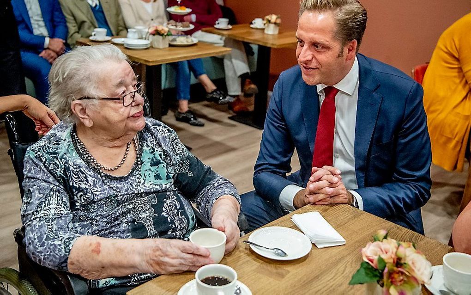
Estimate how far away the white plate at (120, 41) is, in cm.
398.4
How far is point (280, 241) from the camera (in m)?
1.409
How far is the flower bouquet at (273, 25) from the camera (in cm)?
455.1
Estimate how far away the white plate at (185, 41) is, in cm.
396.9
